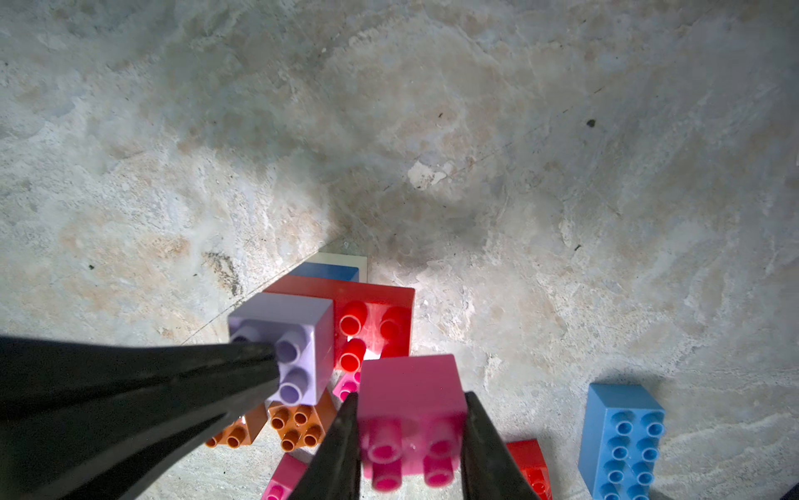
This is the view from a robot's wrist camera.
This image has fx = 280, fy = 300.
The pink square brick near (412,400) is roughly 3 centimeters across.
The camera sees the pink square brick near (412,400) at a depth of 8 centimeters.
